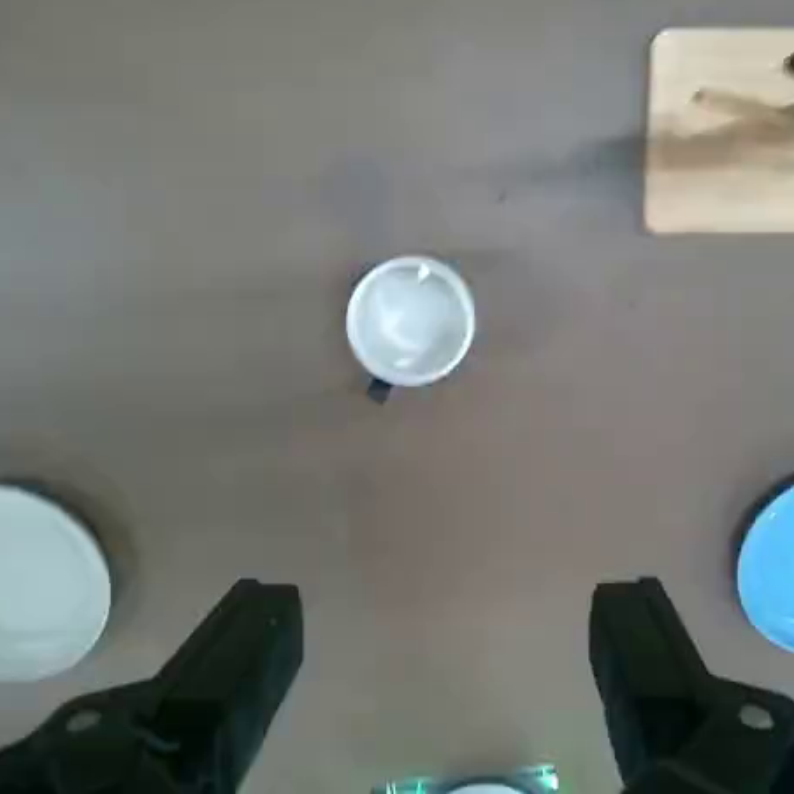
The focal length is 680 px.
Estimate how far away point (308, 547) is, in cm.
65.5
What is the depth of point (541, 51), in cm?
54.9
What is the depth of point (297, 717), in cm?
70.4
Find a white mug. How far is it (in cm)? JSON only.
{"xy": [411, 315], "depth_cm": 57.2}
